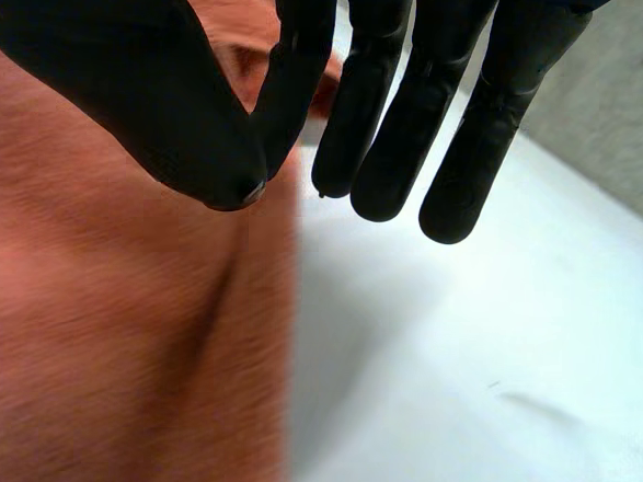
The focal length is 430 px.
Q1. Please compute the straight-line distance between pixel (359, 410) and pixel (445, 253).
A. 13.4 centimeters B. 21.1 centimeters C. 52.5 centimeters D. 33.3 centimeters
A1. A

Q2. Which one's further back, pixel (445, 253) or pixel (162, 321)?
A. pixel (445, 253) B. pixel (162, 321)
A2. A

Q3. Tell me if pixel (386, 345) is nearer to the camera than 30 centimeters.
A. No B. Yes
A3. B

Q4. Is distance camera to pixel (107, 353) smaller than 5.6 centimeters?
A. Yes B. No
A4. B

